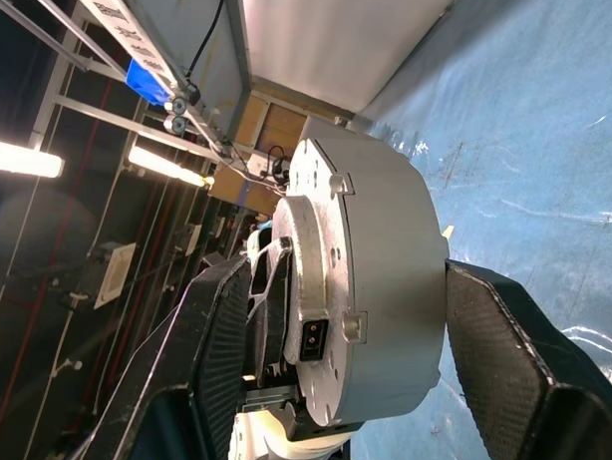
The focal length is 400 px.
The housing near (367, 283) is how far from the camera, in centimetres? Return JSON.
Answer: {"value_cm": 9.1}
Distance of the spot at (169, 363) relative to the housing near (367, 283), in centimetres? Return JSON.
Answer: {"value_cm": 4.7}
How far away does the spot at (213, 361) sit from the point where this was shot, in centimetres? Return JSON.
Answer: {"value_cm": 6.8}
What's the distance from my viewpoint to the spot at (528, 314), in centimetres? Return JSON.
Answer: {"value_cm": 7.0}
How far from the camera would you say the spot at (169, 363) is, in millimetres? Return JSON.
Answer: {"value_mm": 62}
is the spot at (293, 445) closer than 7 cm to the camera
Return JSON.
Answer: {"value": false}
